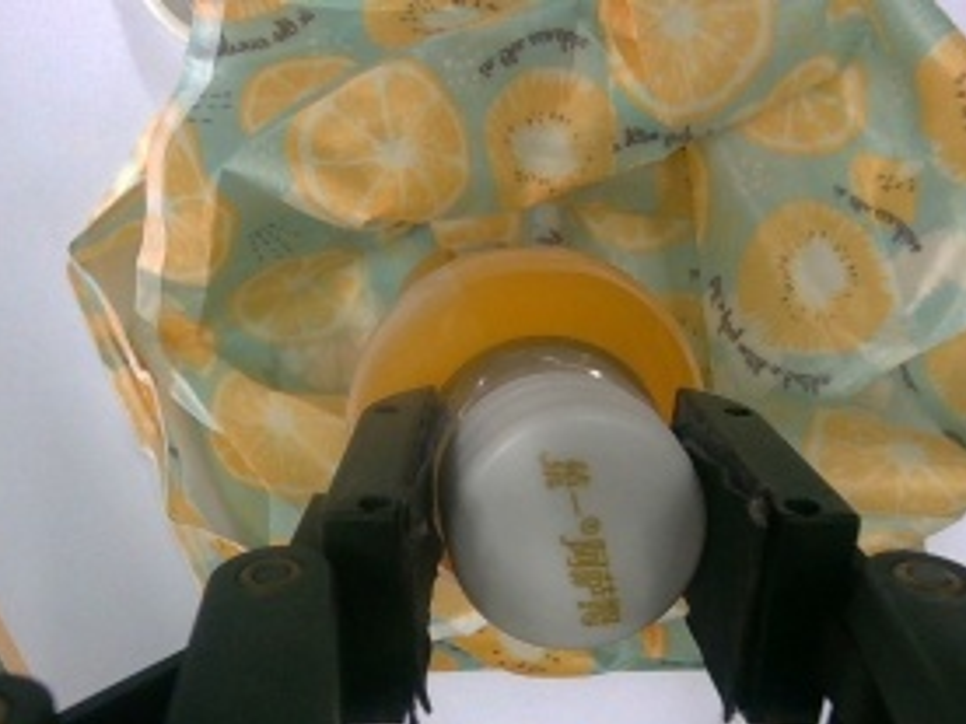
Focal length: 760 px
Q1. Looking at this image, is the white cap at <568, 491> too wide for a gripper whose fingers open to 2 cm?
A1. yes

Q2. Left or right: which way does the fruit-patterned cloth bag at <771, 148> travel to reach the white cap at <568, 491> in this shot?
A2. left

Q3. Against the white cap at <568, 491>, is the fruit-patterned cloth bag at <771, 148> down or up in the picture?
A3. up

